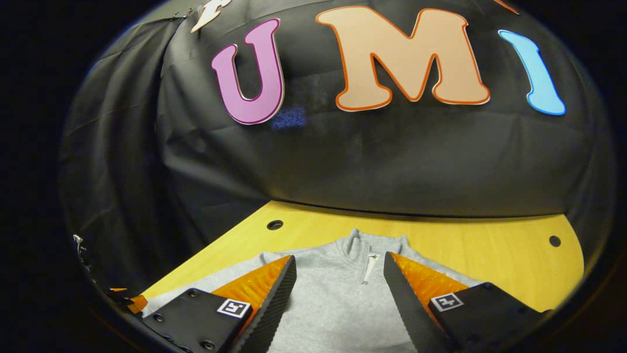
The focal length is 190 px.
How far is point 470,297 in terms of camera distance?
47 millimetres

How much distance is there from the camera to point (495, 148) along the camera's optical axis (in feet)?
0.88

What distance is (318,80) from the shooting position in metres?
0.39

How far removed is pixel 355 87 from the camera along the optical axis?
36.6 centimetres

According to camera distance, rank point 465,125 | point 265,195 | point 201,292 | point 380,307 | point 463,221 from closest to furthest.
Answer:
point 201,292, point 380,307, point 465,125, point 463,221, point 265,195

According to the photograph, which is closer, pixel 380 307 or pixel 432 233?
pixel 380 307

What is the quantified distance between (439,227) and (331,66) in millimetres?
524

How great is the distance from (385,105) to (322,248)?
1.276 ft

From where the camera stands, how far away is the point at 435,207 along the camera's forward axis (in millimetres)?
396

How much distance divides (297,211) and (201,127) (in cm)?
48.0

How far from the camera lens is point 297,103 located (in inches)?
17.29

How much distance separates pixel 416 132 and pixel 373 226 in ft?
0.96

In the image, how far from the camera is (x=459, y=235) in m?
0.34

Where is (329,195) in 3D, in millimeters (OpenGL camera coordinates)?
(47, -62, -536)

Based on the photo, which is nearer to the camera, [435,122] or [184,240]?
[435,122]

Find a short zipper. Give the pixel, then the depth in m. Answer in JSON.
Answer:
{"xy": [370, 268], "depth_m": 0.321}

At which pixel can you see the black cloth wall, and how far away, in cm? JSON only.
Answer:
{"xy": [401, 163], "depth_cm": 40.1}

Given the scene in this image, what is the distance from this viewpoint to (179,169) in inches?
24.19

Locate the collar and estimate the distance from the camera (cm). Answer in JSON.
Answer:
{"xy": [366, 245], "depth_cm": 38.0}

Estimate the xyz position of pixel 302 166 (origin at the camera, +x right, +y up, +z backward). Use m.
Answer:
(-0.032, 0.033, -0.527)
